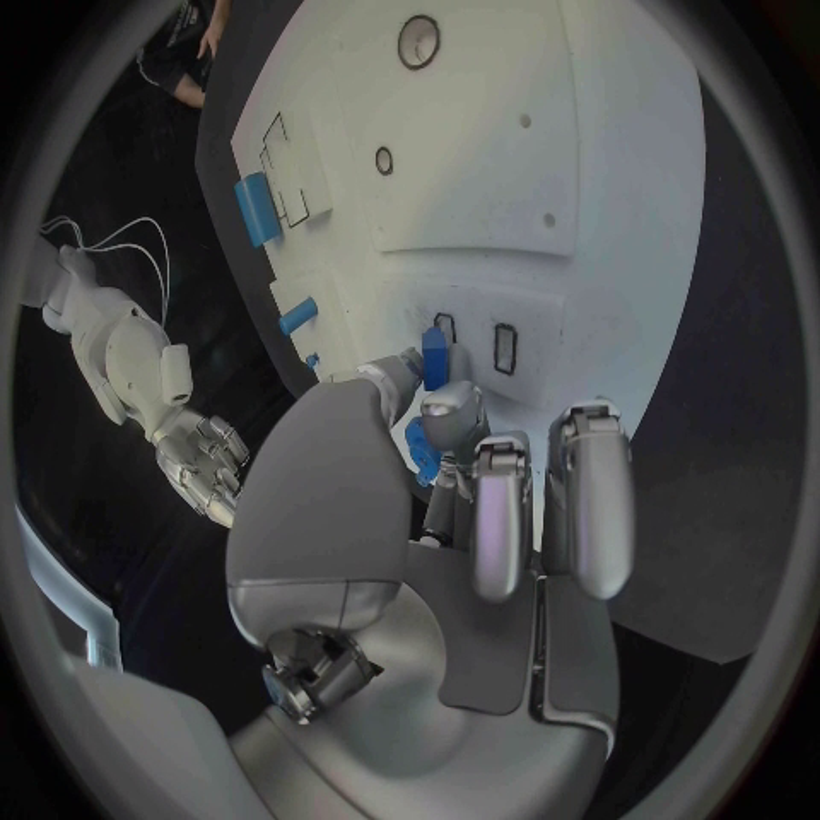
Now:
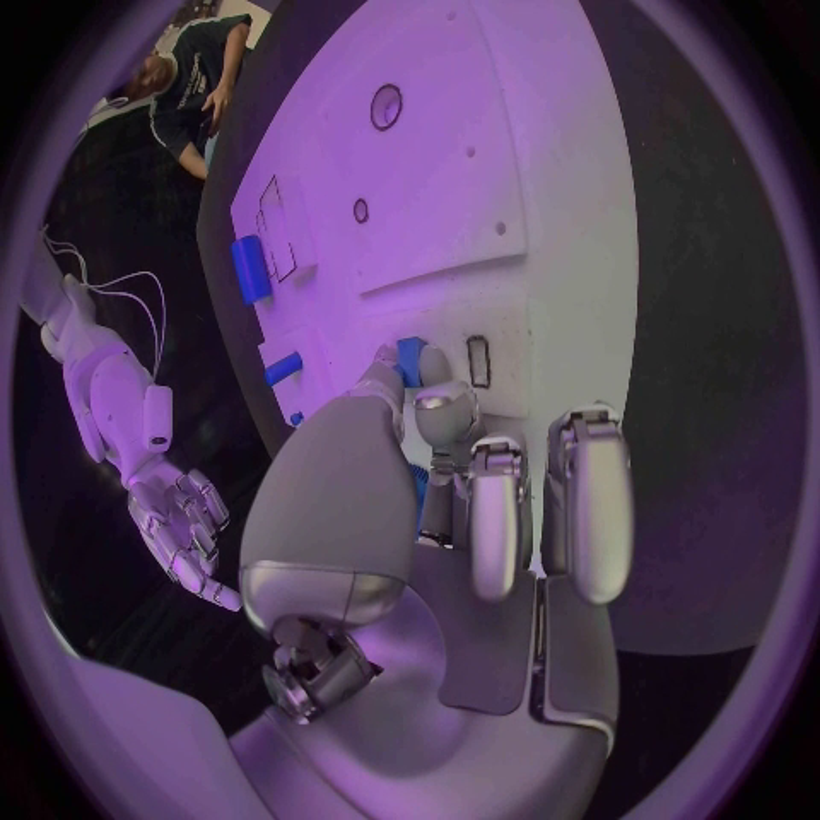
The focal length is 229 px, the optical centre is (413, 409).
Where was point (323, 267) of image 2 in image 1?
[339, 213]
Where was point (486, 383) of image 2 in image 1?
[509, 370]
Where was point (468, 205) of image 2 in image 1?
[514, 184]
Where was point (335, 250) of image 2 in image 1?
[353, 198]
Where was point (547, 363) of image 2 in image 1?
[574, 366]
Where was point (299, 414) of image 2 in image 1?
[315, 356]
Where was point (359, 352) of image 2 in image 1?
[378, 308]
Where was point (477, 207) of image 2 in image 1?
[524, 189]
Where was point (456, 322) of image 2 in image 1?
[486, 306]
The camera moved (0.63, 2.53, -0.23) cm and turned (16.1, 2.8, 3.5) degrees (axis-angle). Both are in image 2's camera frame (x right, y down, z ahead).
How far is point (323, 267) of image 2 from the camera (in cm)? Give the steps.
Match in image 1: (339, 213)
Lens distortion: too large to triangulate
Estimated depth ≈ 16.9 cm
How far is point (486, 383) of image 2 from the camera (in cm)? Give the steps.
Match in image 1: (509, 370)
Lens distortion: small
With the camera's turn undone = (509, 370) rotated by (-16.1, -2.8, -3.5) degrees = (495, 430)
Parallax in y = 430 − 383 = 47 px
Pixels from centre = 430 − 409 = 21 px
Depth = (focal length × move down − pixels from centre × move ahead) / parallax = (229 × 2.53 − 21 × (-0.23)) / 47 = (579.37 − (-4.83)) / 47 = 584.2 / 47 = 12.4 cm
